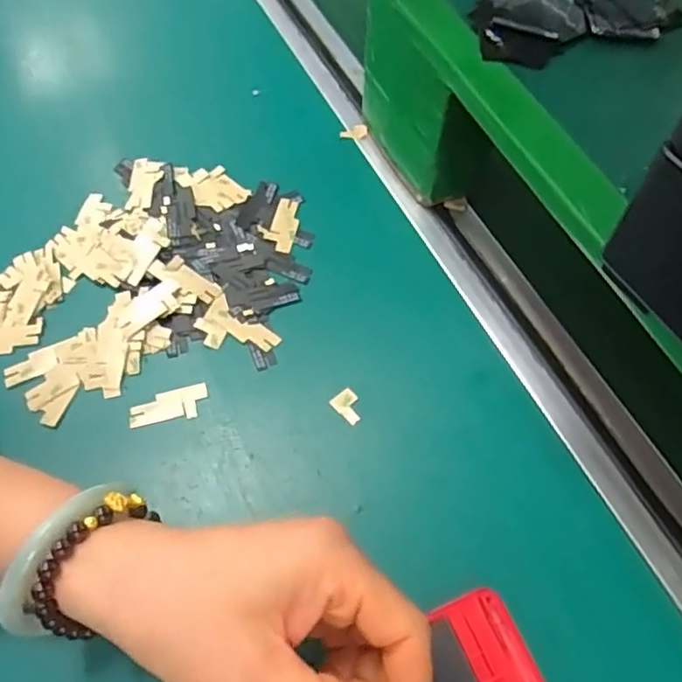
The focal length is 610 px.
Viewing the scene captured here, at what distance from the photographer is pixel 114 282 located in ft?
1.144

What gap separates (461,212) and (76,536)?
28.3cm

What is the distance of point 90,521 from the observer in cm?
21.3

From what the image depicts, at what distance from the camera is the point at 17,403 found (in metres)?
0.319

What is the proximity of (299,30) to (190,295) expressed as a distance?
0.875 ft

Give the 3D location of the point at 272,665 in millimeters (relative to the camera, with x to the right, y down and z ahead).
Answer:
(-21, 98, 184)

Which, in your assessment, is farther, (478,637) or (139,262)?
(139,262)

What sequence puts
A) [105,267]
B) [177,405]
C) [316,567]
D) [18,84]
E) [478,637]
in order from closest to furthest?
[316,567] → [478,637] → [177,405] → [105,267] → [18,84]

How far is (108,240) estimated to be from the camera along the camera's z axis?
356 millimetres

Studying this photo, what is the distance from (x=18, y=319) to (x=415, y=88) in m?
0.252

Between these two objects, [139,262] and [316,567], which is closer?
[316,567]

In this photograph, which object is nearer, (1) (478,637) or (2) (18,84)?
(1) (478,637)

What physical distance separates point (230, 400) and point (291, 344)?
1.82 inches

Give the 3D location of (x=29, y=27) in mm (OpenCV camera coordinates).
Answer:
(-406, -408, 795)

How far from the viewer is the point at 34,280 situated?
35.0cm

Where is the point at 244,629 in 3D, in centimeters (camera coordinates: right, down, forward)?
(-2.9, 8.7, 18.5)

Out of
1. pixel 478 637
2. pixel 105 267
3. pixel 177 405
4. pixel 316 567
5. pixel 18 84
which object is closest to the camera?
pixel 316 567

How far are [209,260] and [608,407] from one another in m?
0.236

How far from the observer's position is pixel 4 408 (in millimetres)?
318

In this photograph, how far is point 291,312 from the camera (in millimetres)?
347

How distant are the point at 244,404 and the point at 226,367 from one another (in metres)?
0.022

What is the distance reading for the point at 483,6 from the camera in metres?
0.300

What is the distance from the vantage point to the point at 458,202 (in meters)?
0.382
